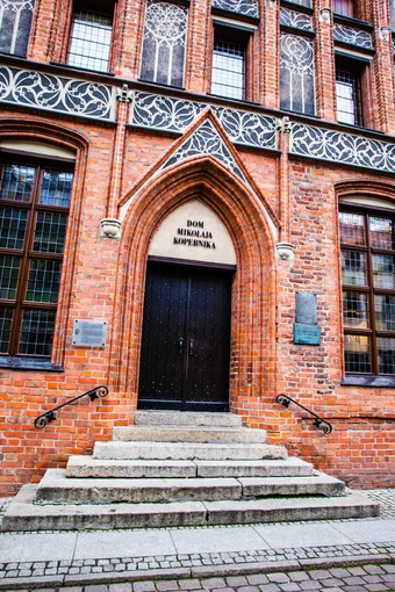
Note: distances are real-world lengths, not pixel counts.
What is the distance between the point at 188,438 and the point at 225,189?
4380mm

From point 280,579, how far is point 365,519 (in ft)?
6.58

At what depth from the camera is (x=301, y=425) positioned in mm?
6325

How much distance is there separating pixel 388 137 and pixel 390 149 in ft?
0.78

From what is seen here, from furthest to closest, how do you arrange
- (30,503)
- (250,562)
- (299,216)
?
(299,216), (30,503), (250,562)

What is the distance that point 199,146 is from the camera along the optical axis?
6.96m

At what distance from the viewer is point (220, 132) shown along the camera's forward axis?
7.11m

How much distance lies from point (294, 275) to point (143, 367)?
311 centimetres

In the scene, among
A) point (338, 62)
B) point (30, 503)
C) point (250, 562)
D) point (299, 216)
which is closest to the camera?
point (250, 562)

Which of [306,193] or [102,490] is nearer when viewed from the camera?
[102,490]

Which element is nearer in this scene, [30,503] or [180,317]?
[30,503]

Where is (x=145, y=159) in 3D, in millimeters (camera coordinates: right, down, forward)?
(-888, -2334, 6669)

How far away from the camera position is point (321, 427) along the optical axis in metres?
6.40

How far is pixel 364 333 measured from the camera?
7.36m

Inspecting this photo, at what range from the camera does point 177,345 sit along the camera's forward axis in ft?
22.5

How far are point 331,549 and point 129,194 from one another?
219 inches

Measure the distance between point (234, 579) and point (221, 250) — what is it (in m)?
5.17

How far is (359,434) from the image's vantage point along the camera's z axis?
6.55 m

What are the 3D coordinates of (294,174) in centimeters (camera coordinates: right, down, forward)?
(182, -228, 733)

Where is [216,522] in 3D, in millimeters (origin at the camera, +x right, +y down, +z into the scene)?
(218, 2587, 4291)

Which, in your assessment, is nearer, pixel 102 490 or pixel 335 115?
pixel 102 490

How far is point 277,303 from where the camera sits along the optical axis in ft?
21.8

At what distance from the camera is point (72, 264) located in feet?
20.0
